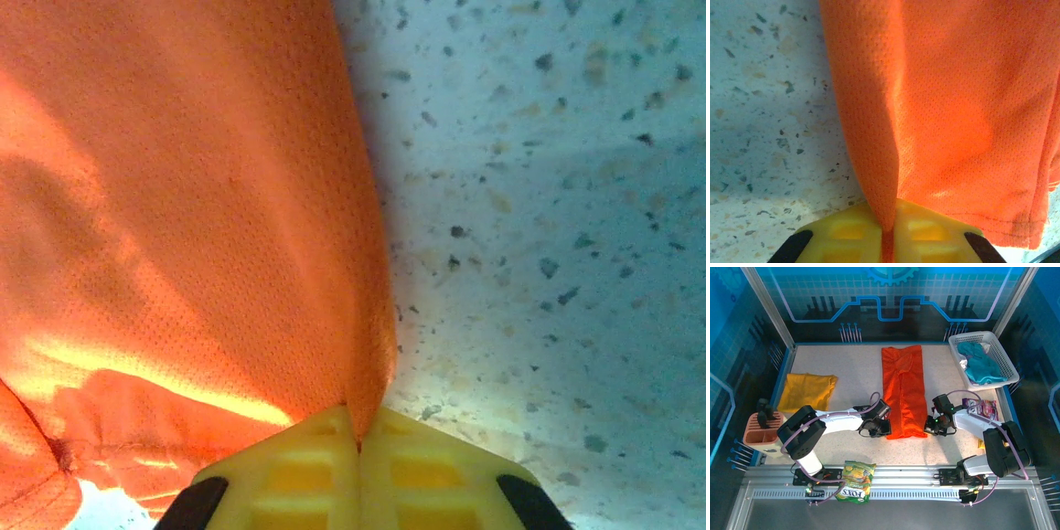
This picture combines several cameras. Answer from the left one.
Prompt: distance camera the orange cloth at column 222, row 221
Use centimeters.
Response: 8.2 centimeters

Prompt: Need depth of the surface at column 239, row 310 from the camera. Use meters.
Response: 0.088 meters

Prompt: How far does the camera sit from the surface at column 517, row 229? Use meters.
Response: 0.063 meters

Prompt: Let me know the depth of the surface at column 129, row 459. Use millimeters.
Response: 124 millimeters

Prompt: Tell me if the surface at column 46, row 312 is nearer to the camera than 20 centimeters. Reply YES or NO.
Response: YES

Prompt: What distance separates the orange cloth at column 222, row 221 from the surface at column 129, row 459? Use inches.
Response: 3.4 inches

